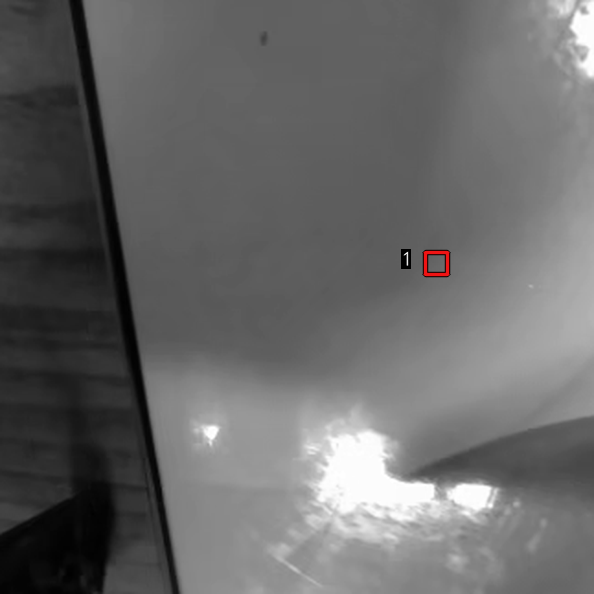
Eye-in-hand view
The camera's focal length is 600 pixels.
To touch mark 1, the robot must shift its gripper 1 cm to the right, 5 cm up and 0 cm back.
